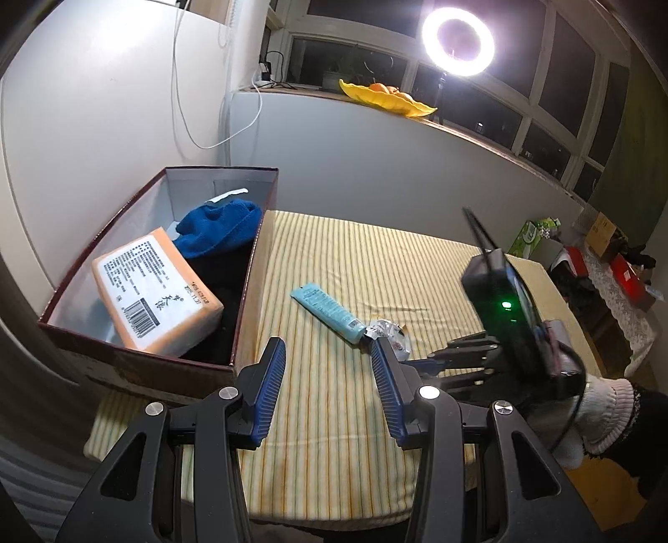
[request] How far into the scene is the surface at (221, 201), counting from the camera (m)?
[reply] 0.28 meters
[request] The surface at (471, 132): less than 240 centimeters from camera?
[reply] yes
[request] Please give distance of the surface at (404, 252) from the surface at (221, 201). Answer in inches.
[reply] 12 inches
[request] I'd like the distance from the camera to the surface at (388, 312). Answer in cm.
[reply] 32 centimeters
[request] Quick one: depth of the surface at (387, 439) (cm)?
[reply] 20 centimeters
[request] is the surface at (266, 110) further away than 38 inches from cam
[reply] no
